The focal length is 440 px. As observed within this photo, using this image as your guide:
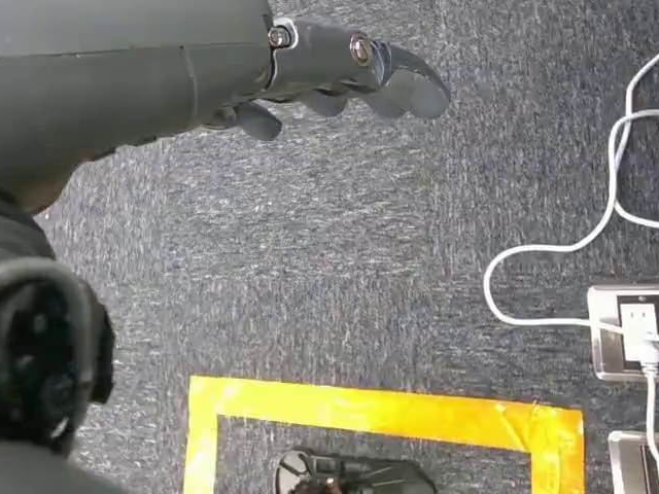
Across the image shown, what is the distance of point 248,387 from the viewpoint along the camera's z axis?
74.8cm

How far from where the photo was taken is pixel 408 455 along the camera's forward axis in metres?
0.62

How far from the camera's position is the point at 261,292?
761 mm

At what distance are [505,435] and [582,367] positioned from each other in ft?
0.44

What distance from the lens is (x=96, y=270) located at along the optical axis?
36.65 inches

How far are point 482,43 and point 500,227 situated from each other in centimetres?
28.2

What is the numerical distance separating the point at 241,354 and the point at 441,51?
591mm

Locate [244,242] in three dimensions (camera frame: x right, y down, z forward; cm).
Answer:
(-15.1, -0.8, 78.9)

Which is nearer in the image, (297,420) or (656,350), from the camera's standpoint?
(656,350)

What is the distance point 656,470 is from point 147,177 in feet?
3.10

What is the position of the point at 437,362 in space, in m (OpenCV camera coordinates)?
(0.154, 0.166, 0.625)

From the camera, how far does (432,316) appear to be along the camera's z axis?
2.087ft

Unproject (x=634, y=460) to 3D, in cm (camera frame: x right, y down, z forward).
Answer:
(36.4, 25.5, 51.0)

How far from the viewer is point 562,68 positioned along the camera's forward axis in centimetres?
60.5

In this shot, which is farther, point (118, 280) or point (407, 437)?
point (118, 280)

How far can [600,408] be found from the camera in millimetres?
536

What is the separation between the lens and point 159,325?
2.763 feet

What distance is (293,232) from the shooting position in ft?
2.46

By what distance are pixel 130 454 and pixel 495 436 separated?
0.66m

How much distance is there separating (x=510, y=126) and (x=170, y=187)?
62.9cm
